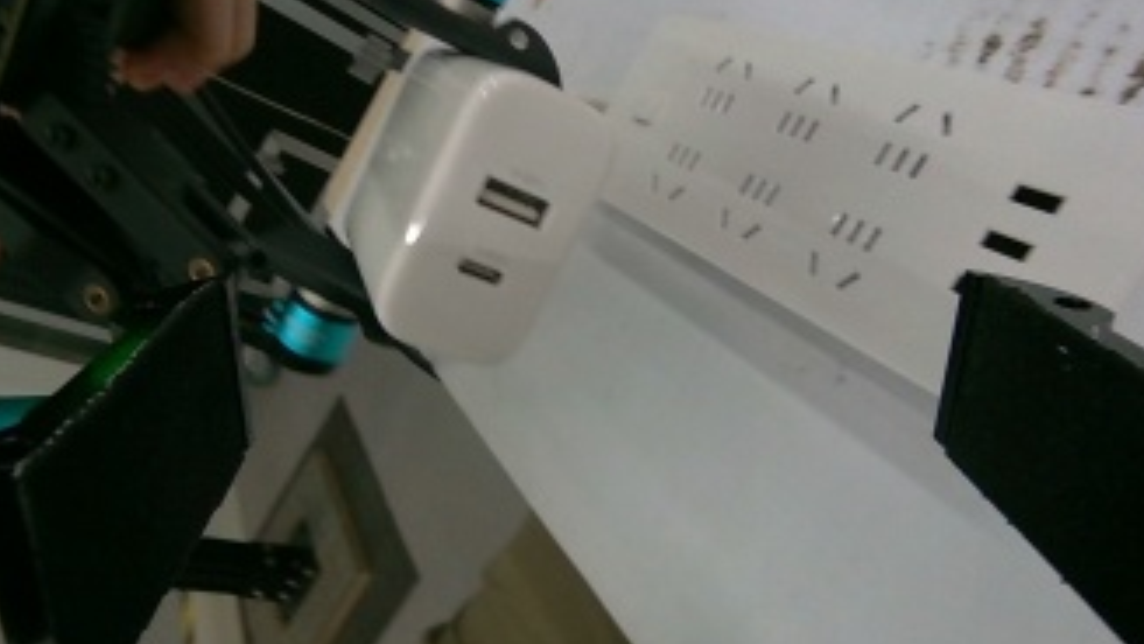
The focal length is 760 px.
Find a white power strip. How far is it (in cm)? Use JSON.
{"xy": [858, 176], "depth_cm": 23.7}
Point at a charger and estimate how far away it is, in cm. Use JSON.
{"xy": [467, 183], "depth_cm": 11.7}
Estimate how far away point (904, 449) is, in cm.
22.5
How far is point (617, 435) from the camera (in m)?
0.311
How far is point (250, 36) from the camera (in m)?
0.209
